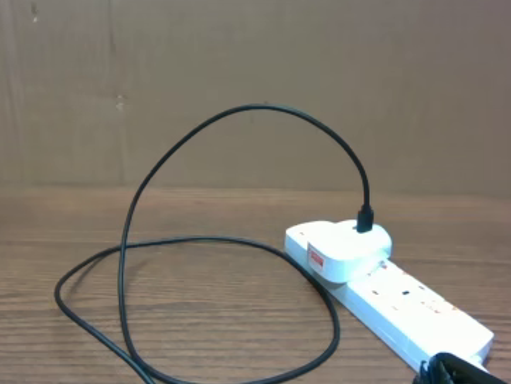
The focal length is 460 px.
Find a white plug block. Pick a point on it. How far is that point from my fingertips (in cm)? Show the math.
Where the fingertips would meet: at (201, 375), depth: about 9.5 cm
White plug block: at (419, 323), depth: about 33.7 cm
Forward = object depth - fingertip depth = 33.7 - 9.5 = 24.2 cm
Right of the fingertips: about 16.1 cm
Down from the fingertips: about 5.2 cm
Straight-line distance = sqrt(forward^2 + right^2 + down^2) = sqrt(24.2^2 + 16.1^2 + 5.2^2) = 29.5 cm
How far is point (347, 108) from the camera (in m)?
0.574
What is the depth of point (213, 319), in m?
0.388
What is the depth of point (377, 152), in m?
0.593
